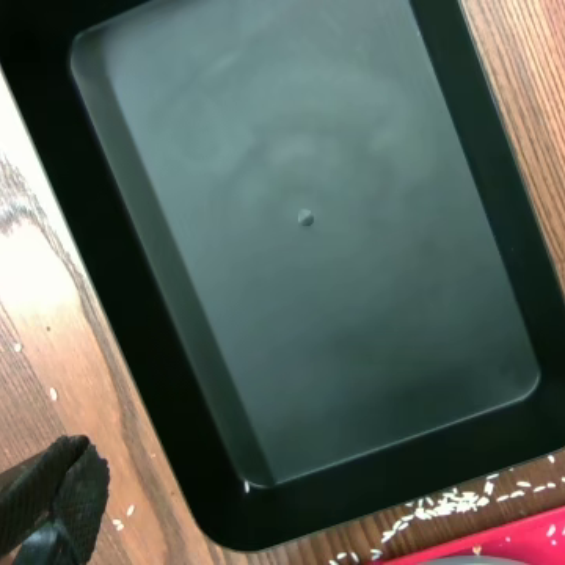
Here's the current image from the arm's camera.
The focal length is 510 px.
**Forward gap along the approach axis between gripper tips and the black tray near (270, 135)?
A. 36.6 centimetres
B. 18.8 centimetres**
B. 18.8 centimetres

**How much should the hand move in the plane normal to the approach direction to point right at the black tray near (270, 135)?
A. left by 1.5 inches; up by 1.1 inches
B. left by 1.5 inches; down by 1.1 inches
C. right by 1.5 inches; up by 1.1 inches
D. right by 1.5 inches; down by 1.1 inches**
A. left by 1.5 inches; up by 1.1 inches

